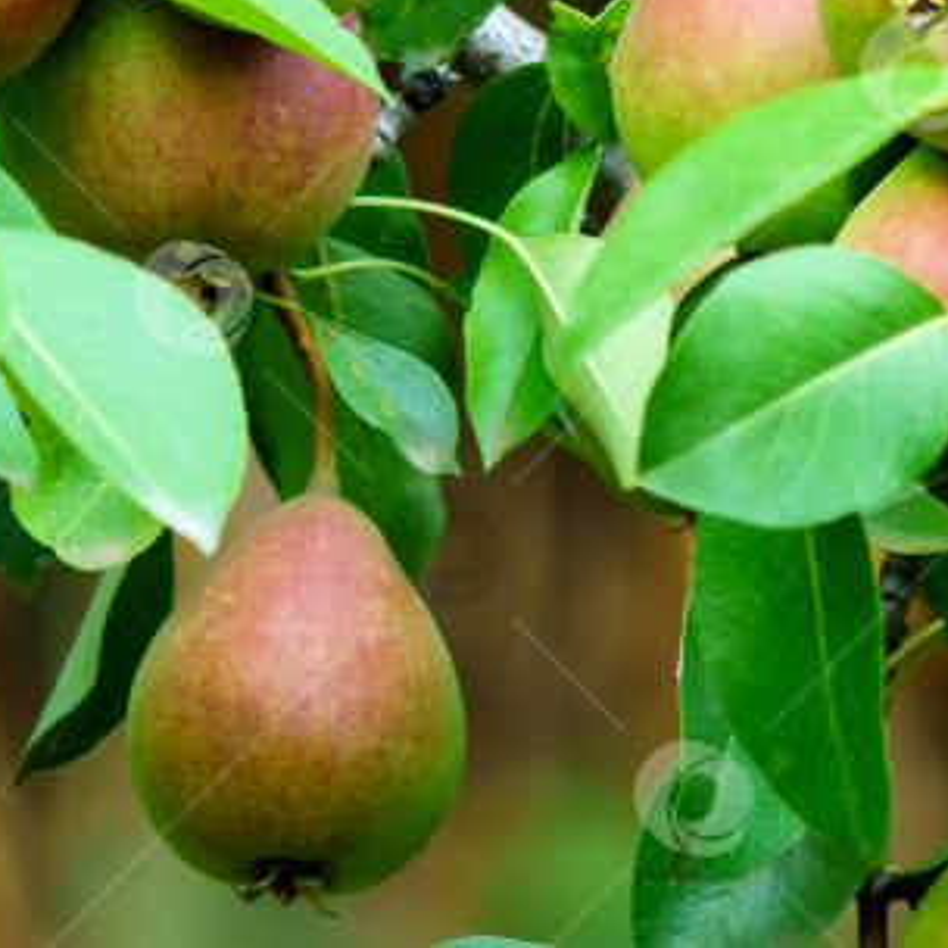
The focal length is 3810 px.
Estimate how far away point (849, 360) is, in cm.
60.9
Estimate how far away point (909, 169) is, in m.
0.66
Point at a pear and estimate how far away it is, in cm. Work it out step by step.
Position in the image: (300, 712)
Opposite edges: (275, 896), (328, 494)
Apparent span = sqrt((328 - 275)^2 + (896 - 494)^2) = 405 px
Actual span: about 7.7 cm
Distance from the camera = focal length * actual span / apparent span = 3810 * 7.7 / 405 = 72.4 cm
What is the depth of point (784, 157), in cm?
60.6
